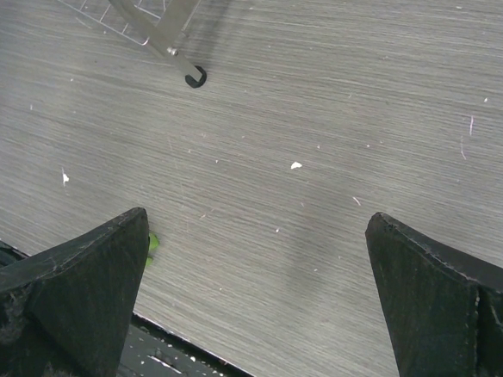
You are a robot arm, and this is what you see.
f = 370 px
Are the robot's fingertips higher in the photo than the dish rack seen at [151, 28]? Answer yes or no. No.
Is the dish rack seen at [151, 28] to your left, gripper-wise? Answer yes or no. Yes
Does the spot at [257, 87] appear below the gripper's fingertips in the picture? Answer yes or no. No.
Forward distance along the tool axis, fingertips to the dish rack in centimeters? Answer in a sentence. Along the gripper's pointing direction, the dish rack lies ahead of the fingertips by 21.6 cm.
